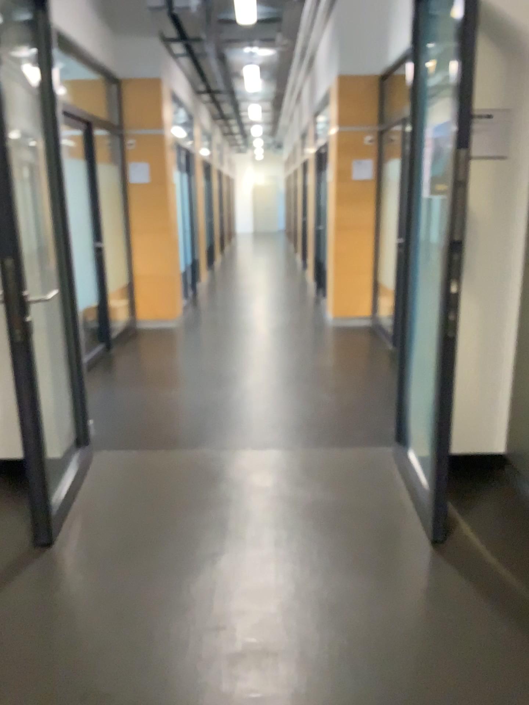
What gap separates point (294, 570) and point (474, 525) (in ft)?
2.84

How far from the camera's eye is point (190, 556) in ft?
8.02

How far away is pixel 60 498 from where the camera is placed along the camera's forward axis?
278 centimetres

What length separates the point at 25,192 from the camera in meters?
2.24

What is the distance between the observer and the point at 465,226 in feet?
7.58

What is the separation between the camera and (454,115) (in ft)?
6.96

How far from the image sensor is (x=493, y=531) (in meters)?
2.60

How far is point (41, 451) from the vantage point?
2457mm

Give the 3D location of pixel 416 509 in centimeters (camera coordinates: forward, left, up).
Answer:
(272, -68, -72)

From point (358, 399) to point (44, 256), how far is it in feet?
8.28

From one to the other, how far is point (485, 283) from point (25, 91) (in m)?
2.19

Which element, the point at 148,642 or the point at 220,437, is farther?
the point at 220,437

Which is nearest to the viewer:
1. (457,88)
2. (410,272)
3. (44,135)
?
(457,88)

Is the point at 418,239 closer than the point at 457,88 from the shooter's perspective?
No

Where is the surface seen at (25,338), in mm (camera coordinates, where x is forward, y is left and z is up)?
(2314, 932, 45)

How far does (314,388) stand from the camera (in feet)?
14.8

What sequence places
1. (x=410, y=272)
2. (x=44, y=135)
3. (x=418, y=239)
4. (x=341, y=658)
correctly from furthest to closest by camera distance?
(x=410, y=272)
(x=418, y=239)
(x=44, y=135)
(x=341, y=658)

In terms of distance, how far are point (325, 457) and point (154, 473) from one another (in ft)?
3.10

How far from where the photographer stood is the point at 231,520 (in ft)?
8.90

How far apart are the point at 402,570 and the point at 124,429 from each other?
2.05 metres

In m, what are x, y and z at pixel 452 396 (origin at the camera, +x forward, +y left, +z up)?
(2.41, -0.75, -0.19)

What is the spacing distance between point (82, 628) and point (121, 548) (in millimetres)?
468

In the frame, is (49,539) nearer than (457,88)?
No
